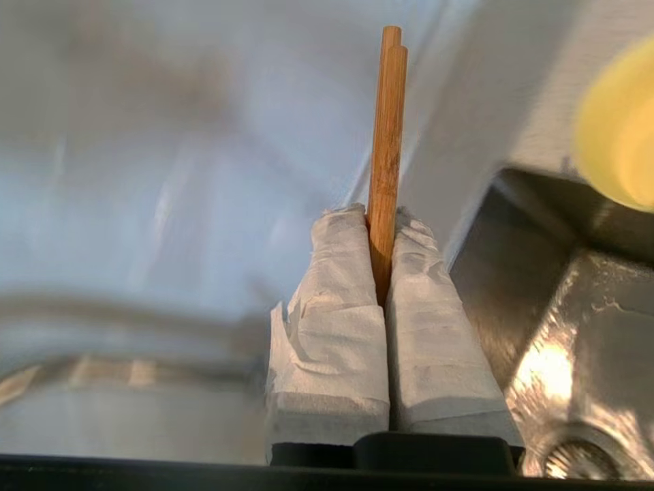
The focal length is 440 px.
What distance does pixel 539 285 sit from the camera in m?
0.503

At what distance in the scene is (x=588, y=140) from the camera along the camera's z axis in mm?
295

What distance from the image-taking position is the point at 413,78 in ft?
1.421

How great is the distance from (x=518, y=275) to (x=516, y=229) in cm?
6.1

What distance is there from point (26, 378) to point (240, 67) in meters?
0.284

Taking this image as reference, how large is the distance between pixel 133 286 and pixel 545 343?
466 millimetres

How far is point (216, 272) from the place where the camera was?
0.386 metres

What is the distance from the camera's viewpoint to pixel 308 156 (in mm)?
400

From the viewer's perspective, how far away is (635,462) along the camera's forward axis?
443mm

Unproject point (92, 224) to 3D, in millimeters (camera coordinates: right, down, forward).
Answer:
(-169, -15, 317)

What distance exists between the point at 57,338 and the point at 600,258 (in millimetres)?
557

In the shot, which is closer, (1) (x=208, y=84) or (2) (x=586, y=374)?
(1) (x=208, y=84)

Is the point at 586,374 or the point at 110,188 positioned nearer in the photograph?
the point at 110,188

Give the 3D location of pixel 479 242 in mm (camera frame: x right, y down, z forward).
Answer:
(144, -3, 412)

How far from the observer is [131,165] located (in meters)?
0.319

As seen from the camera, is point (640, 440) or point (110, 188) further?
point (640, 440)

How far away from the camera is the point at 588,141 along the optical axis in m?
0.296

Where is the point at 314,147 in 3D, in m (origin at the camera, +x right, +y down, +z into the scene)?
(-0.011, -0.089, 0.401)

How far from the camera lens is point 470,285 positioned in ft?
1.401

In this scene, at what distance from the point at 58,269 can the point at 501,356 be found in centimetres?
46.0

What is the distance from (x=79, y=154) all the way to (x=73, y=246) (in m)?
0.066
